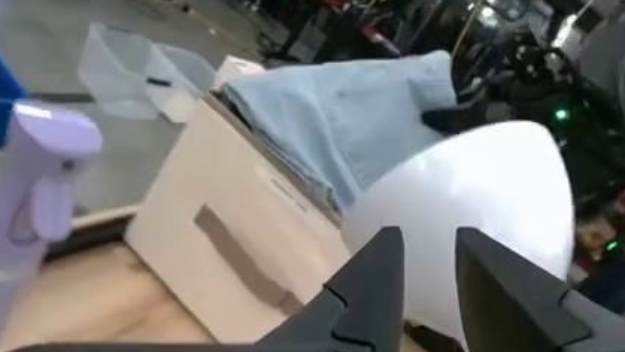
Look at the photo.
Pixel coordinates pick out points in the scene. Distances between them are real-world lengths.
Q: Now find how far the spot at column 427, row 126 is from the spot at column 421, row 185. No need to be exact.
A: 304 mm.
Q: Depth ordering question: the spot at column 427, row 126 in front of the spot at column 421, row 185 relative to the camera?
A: No.
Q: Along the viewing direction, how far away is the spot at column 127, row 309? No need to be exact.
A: 519 mm.
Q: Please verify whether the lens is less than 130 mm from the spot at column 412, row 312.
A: No.
